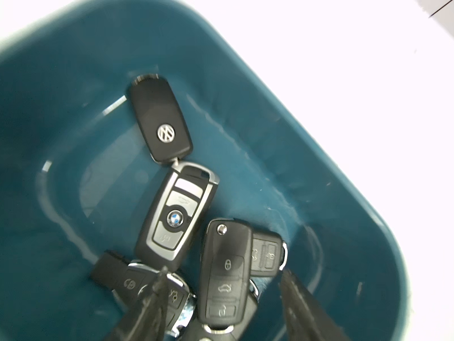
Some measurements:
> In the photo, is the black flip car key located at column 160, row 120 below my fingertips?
No.
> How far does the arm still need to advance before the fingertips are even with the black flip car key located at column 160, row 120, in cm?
7.8 cm.
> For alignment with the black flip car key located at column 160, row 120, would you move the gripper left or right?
Left.
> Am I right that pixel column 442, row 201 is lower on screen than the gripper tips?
No.
